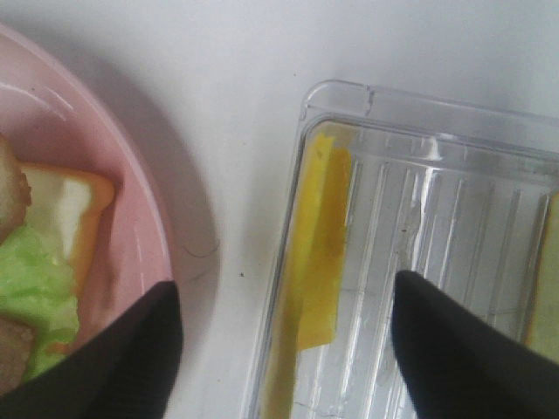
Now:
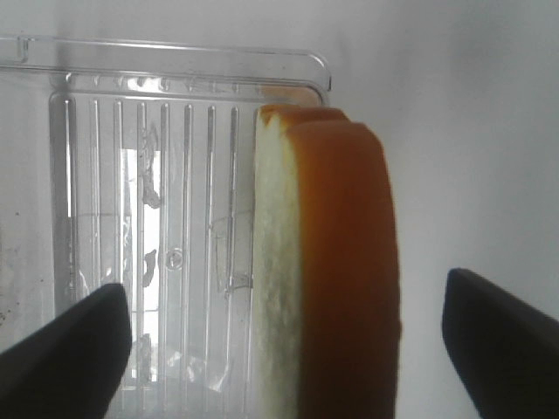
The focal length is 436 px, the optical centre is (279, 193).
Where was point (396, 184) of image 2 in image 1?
out of view
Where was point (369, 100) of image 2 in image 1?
out of view
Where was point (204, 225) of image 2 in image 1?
hidden
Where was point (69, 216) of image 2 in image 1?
hidden
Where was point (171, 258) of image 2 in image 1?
hidden
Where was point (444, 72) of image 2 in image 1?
out of view
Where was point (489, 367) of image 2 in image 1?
on the gripper
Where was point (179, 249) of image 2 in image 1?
hidden
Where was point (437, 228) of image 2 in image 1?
out of view
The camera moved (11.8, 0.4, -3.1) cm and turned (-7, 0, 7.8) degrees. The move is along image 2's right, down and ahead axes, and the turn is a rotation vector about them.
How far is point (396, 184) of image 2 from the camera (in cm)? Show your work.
Match in image 1: out of view, so can't triangulate
Estimated depth ≈ 22.0 cm
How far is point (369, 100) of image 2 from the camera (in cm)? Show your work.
Match in image 1: out of view, so can't triangulate
Estimated depth ≈ 21.3 cm
